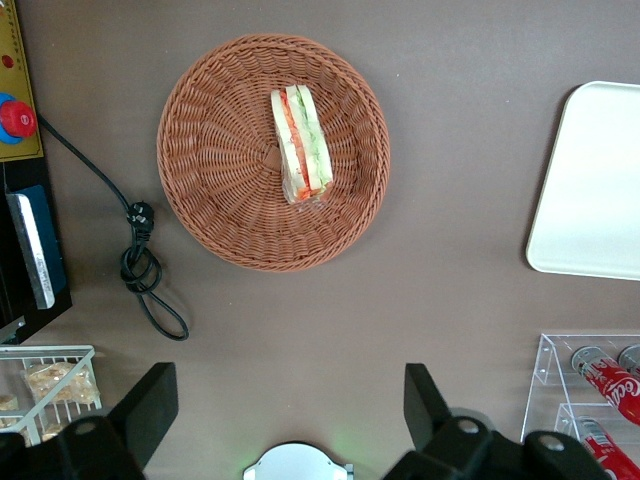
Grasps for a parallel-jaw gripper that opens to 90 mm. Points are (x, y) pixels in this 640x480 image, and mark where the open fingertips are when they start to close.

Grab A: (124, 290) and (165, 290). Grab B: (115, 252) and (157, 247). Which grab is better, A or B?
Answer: B

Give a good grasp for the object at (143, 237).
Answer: [[118, 245], [157, 246]]

